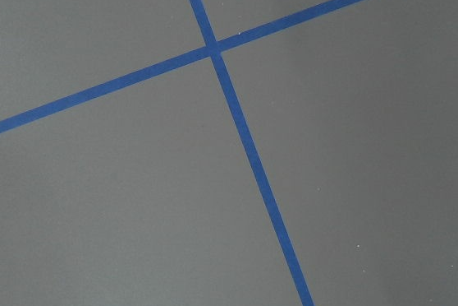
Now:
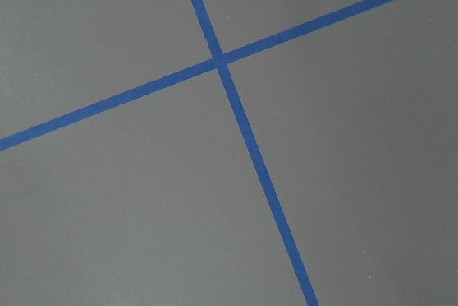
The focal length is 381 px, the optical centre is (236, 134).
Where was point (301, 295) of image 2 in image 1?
[294, 289]
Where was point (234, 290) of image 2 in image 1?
[225, 284]
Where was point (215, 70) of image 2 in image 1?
[208, 58]
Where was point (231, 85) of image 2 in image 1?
[225, 74]
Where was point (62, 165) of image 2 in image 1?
[49, 155]
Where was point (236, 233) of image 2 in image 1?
[229, 225]
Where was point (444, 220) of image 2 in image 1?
[439, 213]
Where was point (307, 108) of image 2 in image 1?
[302, 98]
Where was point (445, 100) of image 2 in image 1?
[442, 92]
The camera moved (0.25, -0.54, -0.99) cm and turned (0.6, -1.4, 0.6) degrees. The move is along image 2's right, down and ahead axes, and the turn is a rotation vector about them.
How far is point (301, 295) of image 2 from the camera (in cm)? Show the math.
Match in image 1: (294, 289)
Lens distortion: small
With the camera's turn undone = (294, 289) rotated by (-0.6, 1.4, -0.6) degrees = (305, 294)
Disparity in x = 305 − 301 = 4 px, too small to triangulate
Estimated depth ≈ 36.5 cm
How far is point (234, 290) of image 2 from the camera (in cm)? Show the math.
Match in image 1: (225, 284)
Lens distortion: small
With the camera's turn undone = (225, 284) rotated by (-0.6, 1.4, -0.6) degrees = (236, 289)
Disparity in x = 236 − 234 = 2 px, too small to triangulate
Estimated depth ≈ 36.4 cm
